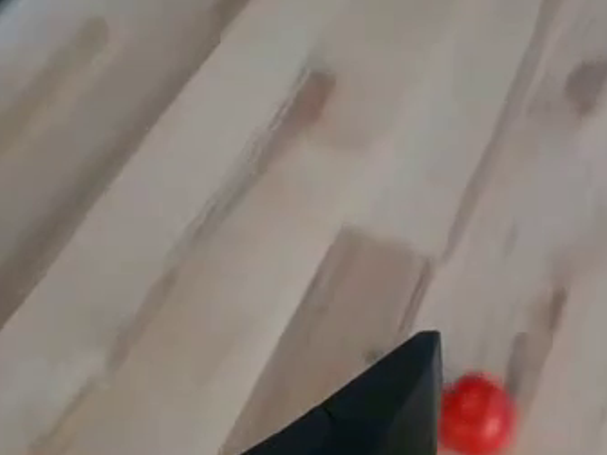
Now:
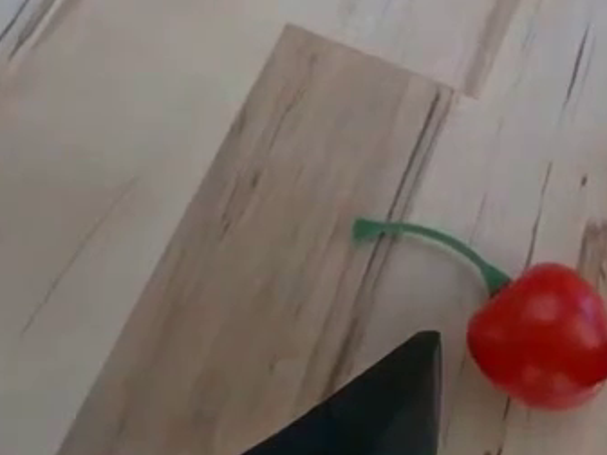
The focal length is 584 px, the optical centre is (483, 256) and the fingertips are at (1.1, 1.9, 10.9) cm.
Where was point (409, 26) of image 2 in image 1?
[411, 222]
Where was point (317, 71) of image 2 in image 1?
[356, 255]
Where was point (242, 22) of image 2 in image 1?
[318, 223]
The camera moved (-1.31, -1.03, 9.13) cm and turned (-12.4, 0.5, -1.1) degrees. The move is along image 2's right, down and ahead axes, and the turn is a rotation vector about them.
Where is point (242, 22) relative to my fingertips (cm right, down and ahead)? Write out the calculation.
In image 1: (318, 223)
Lens distortion: small
Without the rotation = (318, 223) rotated by (12.4, -0.5, 1.1) degrees = (308, 89)
Parallax in y = 89 - 22 = 67 px
Pixels from centre = 89 - 256 = -167 px
Depth = (focal length * move down - pixels from centre * move ahead) / parallax = (584 * (-1.03) - (-167) * 9.13) / 67 = (-601.52 - (-1524.71)) / 67 = 923.19 / 67 = 13.8 cm
Right of the camera = (x - centre x) * depth / focal length = (242 - 483) * 13.8 / 584 = -5.7 cm
Down from the camera = (y - centre y) * depth / focal length = (22 - 256) * 13.8 / 584 = -5.5 cm
Offset = (right, down, depth) - fingertips = (-5.7, -5.5, 13.8) - (1.1, 1.9, 10.9) = (-6.8, -7.4, 2.9) cm
Between the fingers? no
